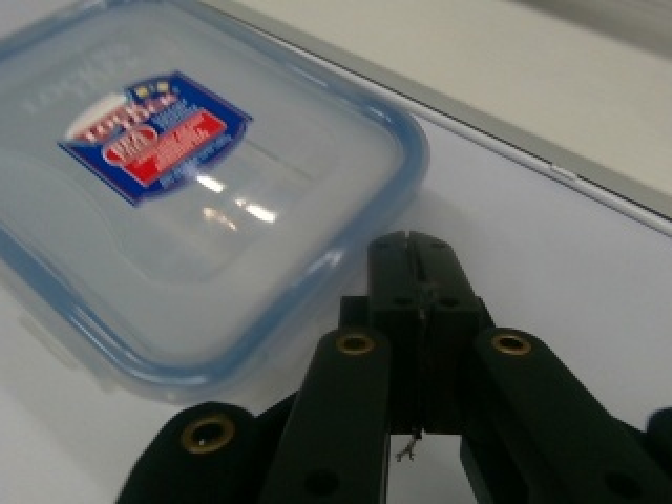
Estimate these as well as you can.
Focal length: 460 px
**Question:** Say how far the pale base board at (565, 95) is from the point at (538, 381). Answer in a sentence.
**Answer:** Taking depth into account, the pale base board at (565, 95) and the point at (538, 381) are 151 millimetres apart.

**Question:** Say how far the point at (116, 446) is from the point at (444, 353). Answer in a sentence.
**Answer:** Taking depth into account, the point at (116, 446) and the point at (444, 353) are 96 millimetres apart.

**Question:** Say how far the point at (622, 473) is from the point at (643, 341). Answer in a sentence.
**Answer:** Taking depth into account, the point at (622, 473) and the point at (643, 341) are 113 millimetres apart.

